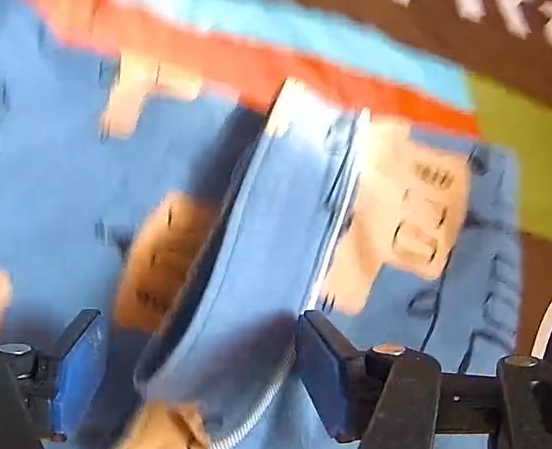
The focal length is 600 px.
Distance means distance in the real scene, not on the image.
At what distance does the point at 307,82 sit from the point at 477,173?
8.7 centimetres

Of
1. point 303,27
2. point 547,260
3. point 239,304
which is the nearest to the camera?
point 239,304

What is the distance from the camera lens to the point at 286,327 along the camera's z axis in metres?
0.17

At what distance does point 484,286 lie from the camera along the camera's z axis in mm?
209

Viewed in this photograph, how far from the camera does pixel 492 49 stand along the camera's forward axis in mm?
307

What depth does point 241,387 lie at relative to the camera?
0.17 m

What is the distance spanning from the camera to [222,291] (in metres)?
0.16

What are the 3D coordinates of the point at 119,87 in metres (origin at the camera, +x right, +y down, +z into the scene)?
(-0.063, -0.056, 0.237)

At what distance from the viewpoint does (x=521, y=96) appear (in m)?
0.29

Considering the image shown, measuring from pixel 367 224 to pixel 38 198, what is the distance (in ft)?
0.38

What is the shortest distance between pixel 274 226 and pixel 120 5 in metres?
0.15

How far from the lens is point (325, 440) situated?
179 millimetres

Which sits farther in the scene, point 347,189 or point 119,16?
point 119,16

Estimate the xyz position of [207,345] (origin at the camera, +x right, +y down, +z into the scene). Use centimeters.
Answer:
(-1.8, 3.3, 16.2)

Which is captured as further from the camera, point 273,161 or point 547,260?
point 547,260

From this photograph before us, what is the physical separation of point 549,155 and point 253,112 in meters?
0.15

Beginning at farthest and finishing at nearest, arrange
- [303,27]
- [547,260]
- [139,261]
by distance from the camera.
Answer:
[303,27] > [547,260] > [139,261]

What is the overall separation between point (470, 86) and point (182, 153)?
15.2 cm

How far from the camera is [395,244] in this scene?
0.21 meters

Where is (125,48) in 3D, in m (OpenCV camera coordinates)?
(-0.066, -0.078, 0.257)

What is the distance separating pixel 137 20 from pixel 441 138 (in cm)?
14.8

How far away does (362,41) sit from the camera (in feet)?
0.94

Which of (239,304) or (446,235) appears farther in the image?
(446,235)
